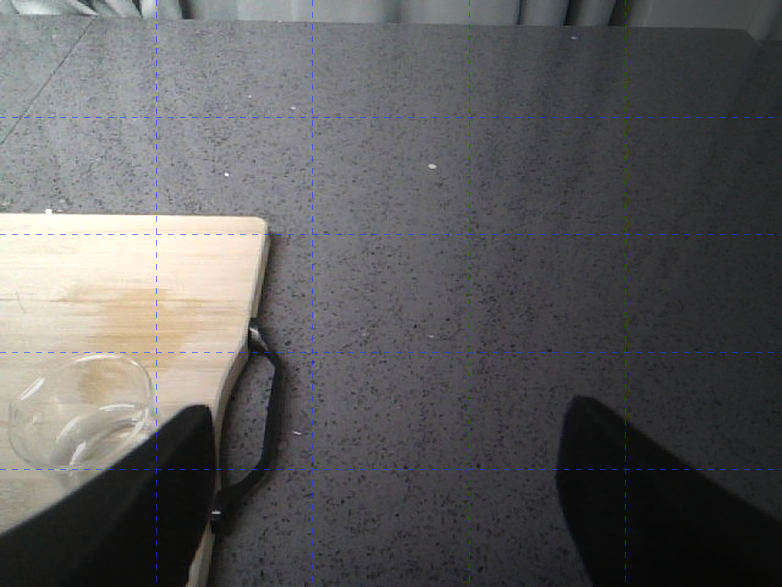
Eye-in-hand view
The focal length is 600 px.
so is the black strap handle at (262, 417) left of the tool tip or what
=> yes
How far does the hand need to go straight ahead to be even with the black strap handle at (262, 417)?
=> 161 mm
